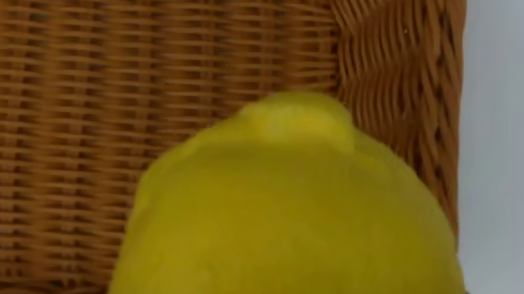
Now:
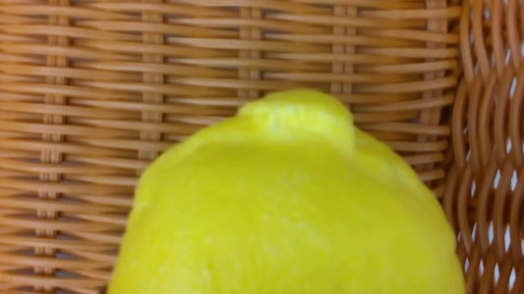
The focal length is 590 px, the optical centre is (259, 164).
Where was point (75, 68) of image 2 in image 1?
[72, 69]
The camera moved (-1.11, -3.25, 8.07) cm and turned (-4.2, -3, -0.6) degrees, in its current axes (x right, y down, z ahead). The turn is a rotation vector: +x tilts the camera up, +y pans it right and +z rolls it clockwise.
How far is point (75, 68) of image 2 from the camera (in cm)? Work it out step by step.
Same point in image 1: (72, 69)
Lens distortion: small
With the camera's turn undone = (72, 69) rotated by (4.2, 3, 0.6) degrees = (104, 24)
Shift in y = 24 - 68 = -44 px
Pixels from centre = 24 - 164 = -140 px
Depth = (focal length * move down - pixels from centre * move ahead) / shift = (590 * (-3.25) - (-140) * 8.07) / (-44) = (-1917.5 - (-1129.8)) / (-44) = -787.7 / (-44) = 17.9 cm
